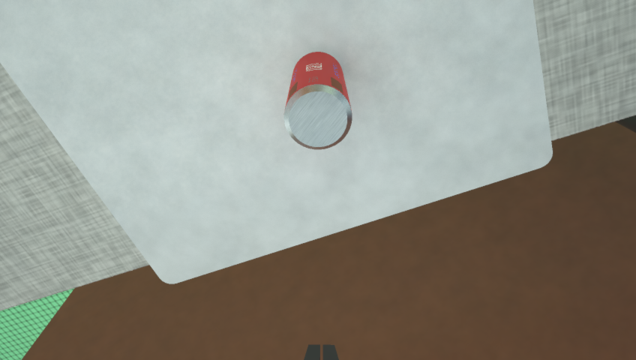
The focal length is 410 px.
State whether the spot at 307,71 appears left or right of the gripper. left
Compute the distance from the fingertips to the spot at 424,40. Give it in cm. 36.4 cm
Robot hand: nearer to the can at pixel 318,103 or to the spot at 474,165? the can at pixel 318,103
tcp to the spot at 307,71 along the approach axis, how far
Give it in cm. 26.2 cm
